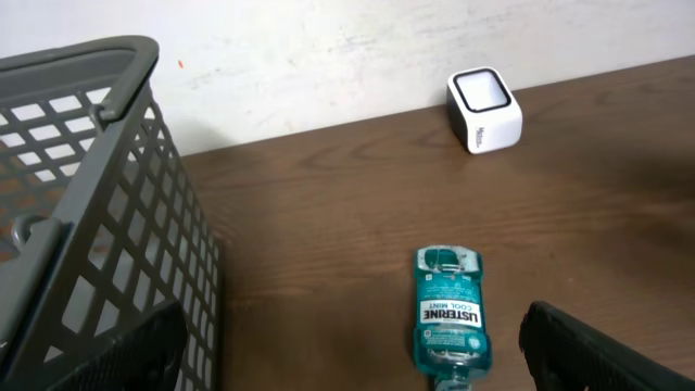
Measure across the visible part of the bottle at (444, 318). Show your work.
Actual span ≈ 6.4 cm
Edges: (417, 318), (484, 318)
Span in pixels = 484 − 417 = 67 px
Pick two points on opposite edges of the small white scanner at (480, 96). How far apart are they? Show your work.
Actual span ≈ 13.6 cm
Edges: (473, 68), (493, 149)
Span in pixels = √((493 − 473)² + (149 − 68)²) = 83 px
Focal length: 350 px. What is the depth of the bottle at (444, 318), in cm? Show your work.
Distance from the camera = focal length × actual span ÷ span in pixels = 350 × 6.4 ÷ 67 = 33.4 cm
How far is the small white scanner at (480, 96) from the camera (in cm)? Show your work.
Distance from the camera = focal length × actual span ÷ span in pixels = 350 × 13.6 ÷ 83 = 57.3 cm
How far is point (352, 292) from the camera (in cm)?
41.6
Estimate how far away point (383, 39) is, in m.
0.582
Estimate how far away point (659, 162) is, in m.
0.492
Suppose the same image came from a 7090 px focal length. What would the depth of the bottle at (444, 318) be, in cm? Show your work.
Distance from the camera = focal length × actual span ÷ span in pixels = 7090 × 6.4 ÷ 67 = 677.3 cm
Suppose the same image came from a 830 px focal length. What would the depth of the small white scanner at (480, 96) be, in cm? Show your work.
Distance from the camera = focal length × actual span ÷ span in pixels = 830 × 13.6 ÷ 83 = 136.0 cm
